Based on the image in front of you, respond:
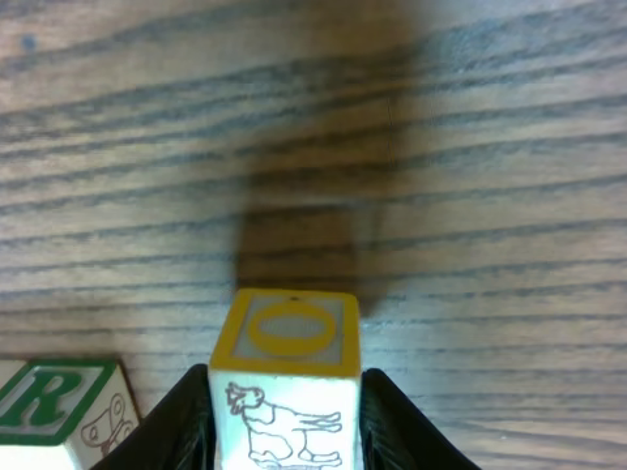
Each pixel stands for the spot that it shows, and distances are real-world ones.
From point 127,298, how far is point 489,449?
0.369 feet

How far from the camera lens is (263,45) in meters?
0.08

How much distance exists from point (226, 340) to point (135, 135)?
0.05 metres

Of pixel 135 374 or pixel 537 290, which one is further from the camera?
pixel 135 374

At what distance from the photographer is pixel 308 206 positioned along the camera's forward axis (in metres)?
0.10

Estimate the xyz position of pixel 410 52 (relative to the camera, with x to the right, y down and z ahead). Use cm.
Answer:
(1.9, -3.5, 8.3)

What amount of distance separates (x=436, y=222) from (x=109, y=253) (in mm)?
81

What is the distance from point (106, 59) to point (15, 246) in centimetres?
5.7

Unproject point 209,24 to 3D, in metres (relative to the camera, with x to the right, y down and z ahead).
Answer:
(-0.021, -0.042, 0.083)

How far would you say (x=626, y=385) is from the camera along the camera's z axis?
0.368 ft

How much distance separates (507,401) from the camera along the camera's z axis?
0.12 m

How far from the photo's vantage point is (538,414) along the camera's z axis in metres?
0.12

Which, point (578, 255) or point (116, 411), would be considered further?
point (116, 411)

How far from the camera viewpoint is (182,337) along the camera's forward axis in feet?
0.38

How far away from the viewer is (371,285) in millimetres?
105

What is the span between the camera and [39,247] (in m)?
0.11

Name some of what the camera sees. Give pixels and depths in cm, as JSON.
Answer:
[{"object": "yellow-topped cube", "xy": [282, 342], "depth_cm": 8.7}]

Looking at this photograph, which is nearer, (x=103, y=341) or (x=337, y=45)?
(x=337, y=45)
